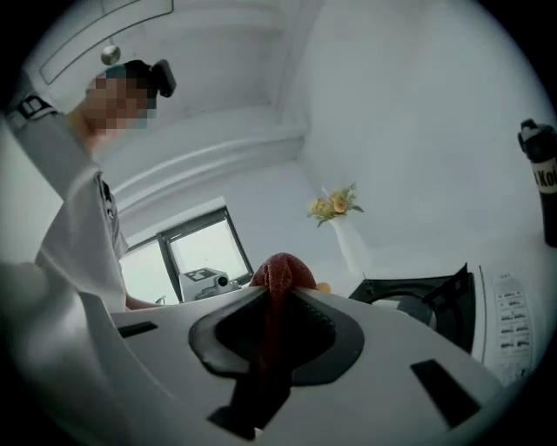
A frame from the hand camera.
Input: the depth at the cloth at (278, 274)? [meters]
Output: 0.10 m
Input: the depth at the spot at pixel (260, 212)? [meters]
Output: 1.36 m
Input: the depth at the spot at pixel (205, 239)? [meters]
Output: 1.50 m
